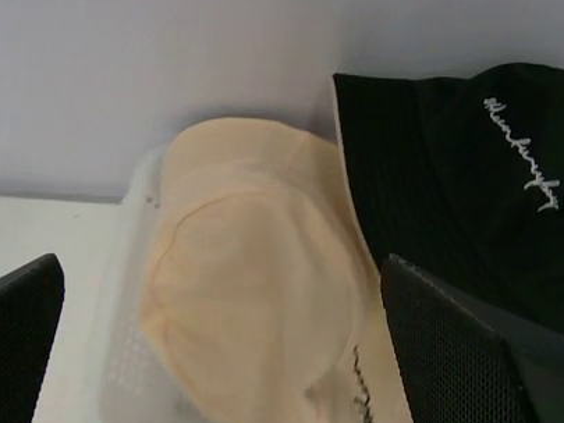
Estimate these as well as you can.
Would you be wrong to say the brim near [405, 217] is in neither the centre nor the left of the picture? no
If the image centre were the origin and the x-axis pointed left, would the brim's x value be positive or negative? negative
